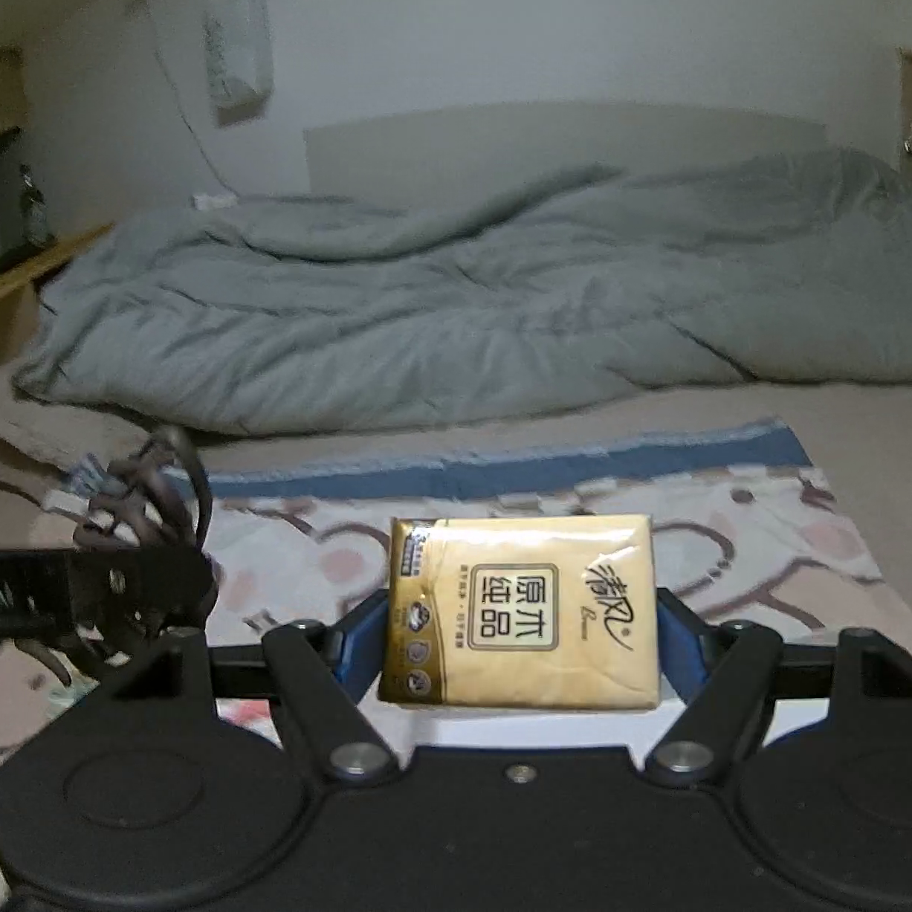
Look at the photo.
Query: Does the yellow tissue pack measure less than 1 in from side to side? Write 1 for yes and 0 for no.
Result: 0
